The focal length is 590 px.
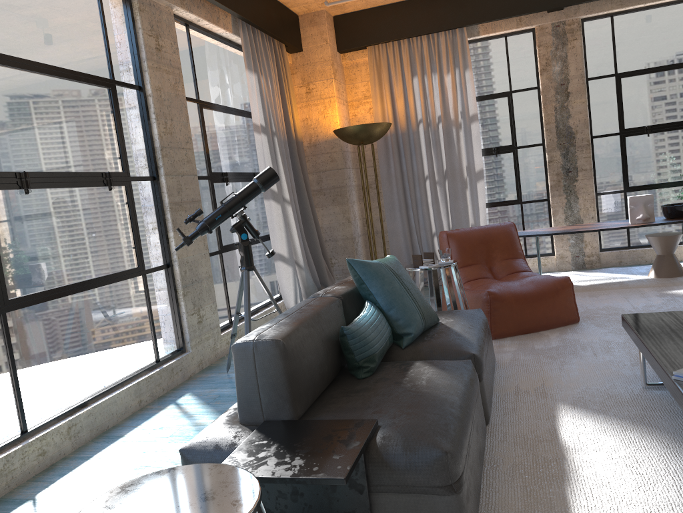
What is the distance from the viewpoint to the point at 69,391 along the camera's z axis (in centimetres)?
323

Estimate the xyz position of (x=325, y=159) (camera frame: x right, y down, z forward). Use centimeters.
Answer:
(-18, -110, 676)

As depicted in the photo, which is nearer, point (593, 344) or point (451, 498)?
point (451, 498)

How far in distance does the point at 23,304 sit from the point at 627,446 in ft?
9.38

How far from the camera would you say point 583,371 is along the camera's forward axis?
331cm

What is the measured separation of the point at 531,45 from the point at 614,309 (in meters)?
3.35

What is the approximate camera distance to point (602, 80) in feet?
21.0

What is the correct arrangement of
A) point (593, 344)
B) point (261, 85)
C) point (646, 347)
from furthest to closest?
1. point (261, 85)
2. point (593, 344)
3. point (646, 347)

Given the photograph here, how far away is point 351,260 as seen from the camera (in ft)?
9.78

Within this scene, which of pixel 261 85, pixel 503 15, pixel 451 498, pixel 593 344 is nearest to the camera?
pixel 451 498

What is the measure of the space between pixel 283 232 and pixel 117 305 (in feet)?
7.37

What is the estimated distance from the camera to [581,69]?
635 centimetres

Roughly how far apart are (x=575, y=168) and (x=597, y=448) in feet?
15.5

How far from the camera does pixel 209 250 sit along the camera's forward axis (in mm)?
4823

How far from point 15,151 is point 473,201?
481 cm

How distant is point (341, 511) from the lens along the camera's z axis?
1.85 meters

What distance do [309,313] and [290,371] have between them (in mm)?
399

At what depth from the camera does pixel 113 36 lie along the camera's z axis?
3.88 metres

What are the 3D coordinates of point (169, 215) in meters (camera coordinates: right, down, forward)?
(-1.22, -0.29, 4.20)

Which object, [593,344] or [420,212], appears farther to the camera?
[420,212]

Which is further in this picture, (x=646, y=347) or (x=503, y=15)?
(x=503, y=15)

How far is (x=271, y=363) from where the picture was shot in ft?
6.87

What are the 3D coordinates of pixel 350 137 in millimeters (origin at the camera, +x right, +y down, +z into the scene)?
(91, -1208, 6004)
